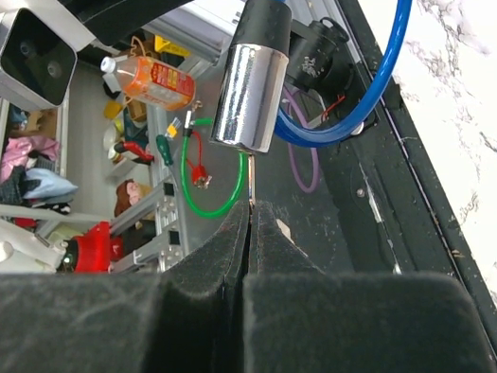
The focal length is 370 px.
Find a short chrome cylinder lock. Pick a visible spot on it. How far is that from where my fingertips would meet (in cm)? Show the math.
Where the fingertips would meet: pixel (254, 207), depth: about 14.9 cm
Short chrome cylinder lock: pixel (257, 62), depth: about 13.6 cm
Forward = object depth - fingertip depth = 13.6 - 14.9 = -1.3 cm
Right of the fingertips: about 0.2 cm
Down from the fingertips: about -5.5 cm
Straight-line distance = sqrt(forward^2 + right^2 + down^2) = sqrt((-1.3)^2 + 0.2^2 + (-5.5)^2) = 5.7 cm
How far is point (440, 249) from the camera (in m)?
0.45
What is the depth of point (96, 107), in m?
2.71
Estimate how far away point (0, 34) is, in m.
0.18
